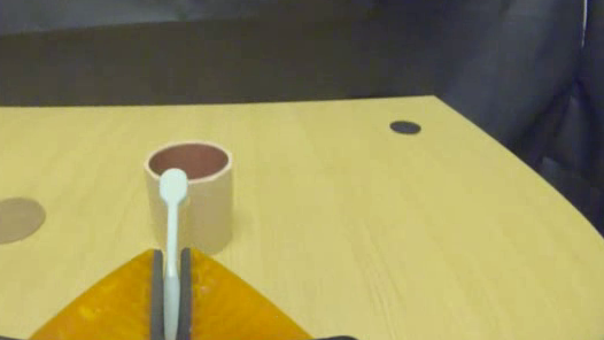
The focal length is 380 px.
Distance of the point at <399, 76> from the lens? ~26.6 inches
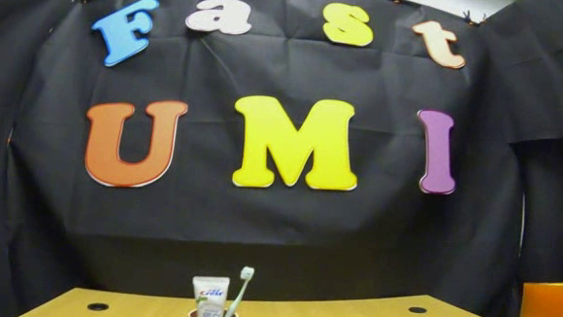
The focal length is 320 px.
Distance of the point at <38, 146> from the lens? ~27.4 inches
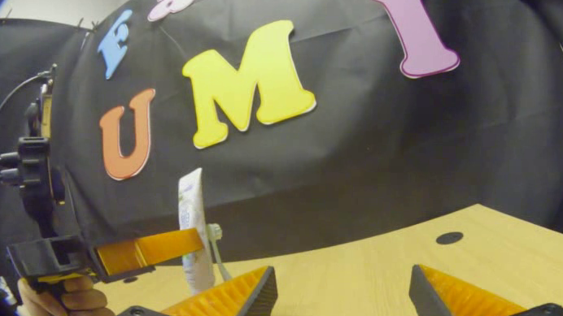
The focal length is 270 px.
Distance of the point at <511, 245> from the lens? ~10.0 inches
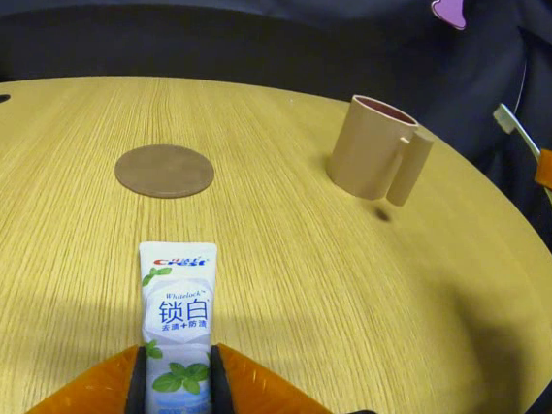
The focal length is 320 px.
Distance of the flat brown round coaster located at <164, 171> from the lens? ~10.8 inches
